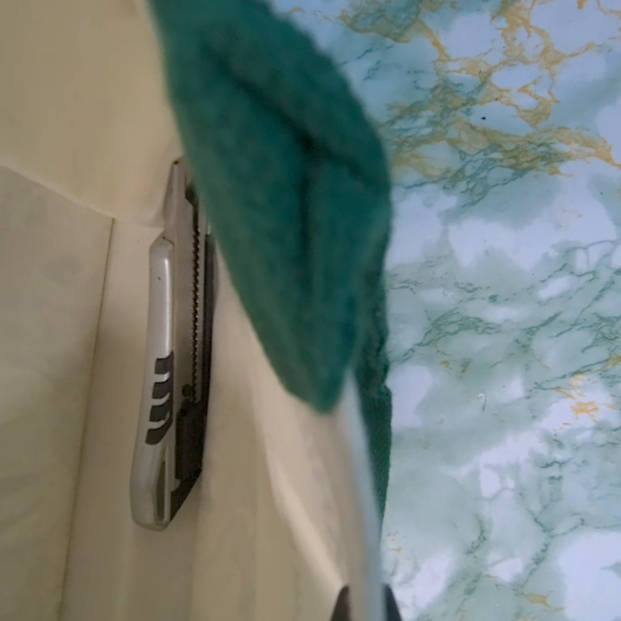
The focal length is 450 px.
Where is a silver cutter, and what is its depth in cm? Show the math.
Pixel: (182, 252)
Edge pixels: (146, 343), (210, 348)
Size in pixels = sqrt((210 - 146)^2 + (348 - 343)^2) = 64 px
True size: about 2.9 cm
Distance = focal length * true size / size in pixels = 450 * 2.9 / 64 = 20.4 cm
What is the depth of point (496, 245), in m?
0.24
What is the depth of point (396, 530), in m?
0.24
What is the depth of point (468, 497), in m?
0.24
